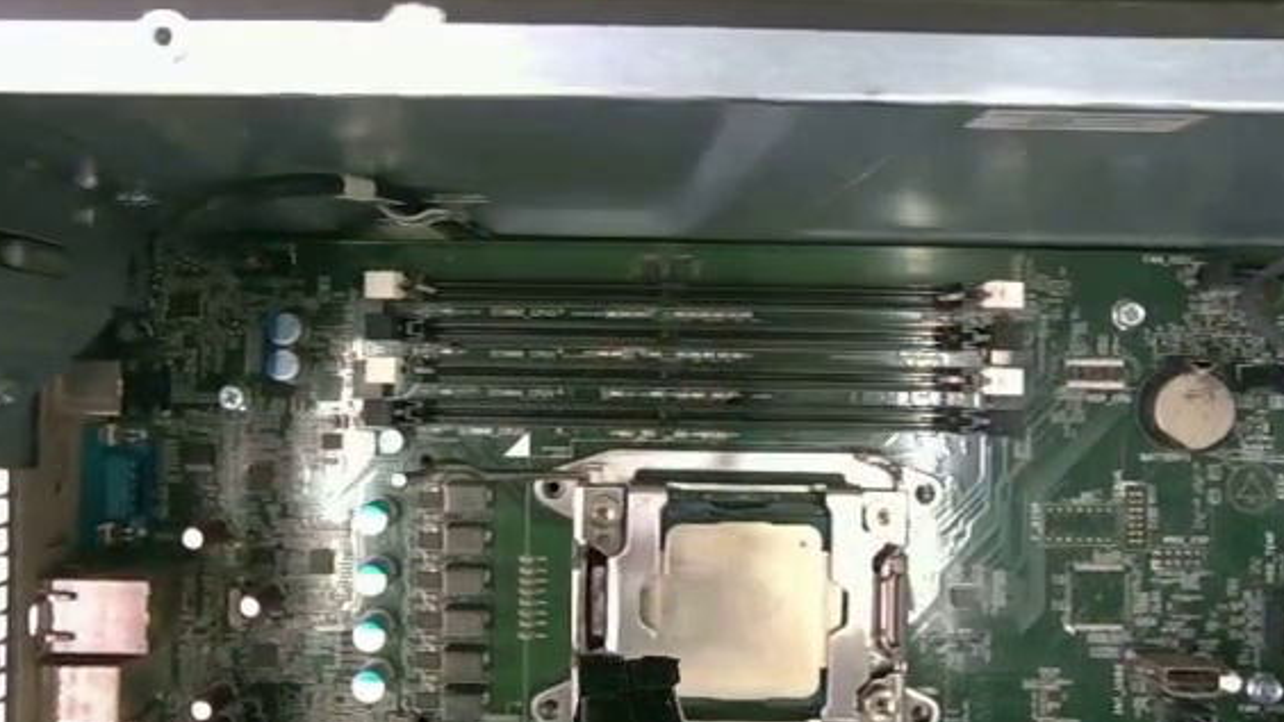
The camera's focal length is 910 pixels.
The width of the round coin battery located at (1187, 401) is 2.3 cm.
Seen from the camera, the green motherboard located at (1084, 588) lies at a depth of 22.8 cm.
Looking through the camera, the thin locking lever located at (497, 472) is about 22.9 cm away.
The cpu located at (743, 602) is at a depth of 22.0 cm.
